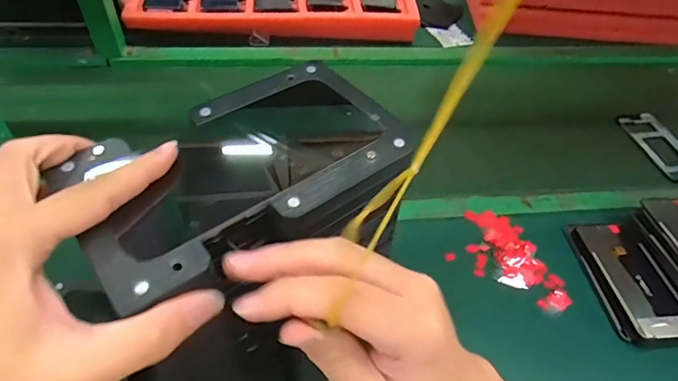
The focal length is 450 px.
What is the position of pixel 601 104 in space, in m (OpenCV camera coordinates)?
(0.613, -0.201, 1.048)

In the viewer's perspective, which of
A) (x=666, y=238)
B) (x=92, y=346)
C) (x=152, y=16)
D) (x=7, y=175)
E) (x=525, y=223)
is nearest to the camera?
(x=92, y=346)

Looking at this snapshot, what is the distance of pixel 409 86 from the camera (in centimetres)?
85.5

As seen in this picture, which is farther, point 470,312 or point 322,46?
point 322,46

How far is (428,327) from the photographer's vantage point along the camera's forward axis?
0.652ft

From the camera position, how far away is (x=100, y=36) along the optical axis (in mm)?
785

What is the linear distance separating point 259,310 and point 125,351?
0.06 meters

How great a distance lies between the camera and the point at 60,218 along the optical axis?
0.20m

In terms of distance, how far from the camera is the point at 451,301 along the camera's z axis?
0.56 metres

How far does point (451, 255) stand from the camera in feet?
1.87

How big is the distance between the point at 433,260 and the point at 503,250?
89 millimetres

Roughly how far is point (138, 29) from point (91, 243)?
738 millimetres

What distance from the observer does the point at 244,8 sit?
0.86m

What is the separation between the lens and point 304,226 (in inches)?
9.52

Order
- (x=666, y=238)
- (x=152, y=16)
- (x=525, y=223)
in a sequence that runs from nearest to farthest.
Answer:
(x=666, y=238) → (x=525, y=223) → (x=152, y=16)

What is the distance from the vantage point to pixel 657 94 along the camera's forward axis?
990mm

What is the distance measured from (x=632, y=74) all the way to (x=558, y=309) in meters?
0.71

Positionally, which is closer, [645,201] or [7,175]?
[7,175]

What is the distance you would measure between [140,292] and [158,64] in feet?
2.42

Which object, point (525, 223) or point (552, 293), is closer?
point (552, 293)

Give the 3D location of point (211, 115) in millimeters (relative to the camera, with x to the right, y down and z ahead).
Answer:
(-80, -47, 282)

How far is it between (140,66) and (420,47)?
53.6cm

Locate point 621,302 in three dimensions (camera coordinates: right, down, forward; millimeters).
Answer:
(318, 126, 506)
